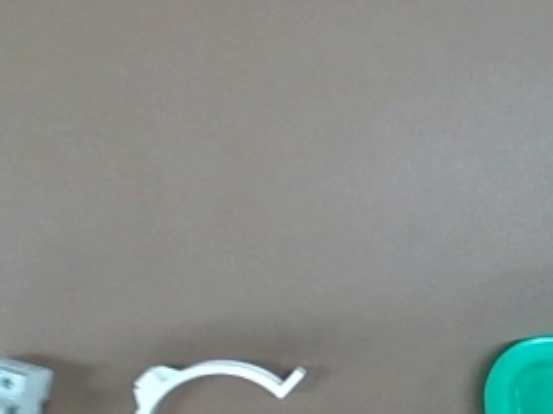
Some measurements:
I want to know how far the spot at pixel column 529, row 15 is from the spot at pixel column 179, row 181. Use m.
My estimate is 0.242m.
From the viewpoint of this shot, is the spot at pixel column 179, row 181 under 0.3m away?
nope
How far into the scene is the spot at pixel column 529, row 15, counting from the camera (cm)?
Around 50.0cm.
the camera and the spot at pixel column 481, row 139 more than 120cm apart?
nope
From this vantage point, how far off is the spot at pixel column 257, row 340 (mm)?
Estimated at 520mm.
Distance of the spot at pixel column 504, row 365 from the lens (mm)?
Roughly 471mm from the viewpoint.
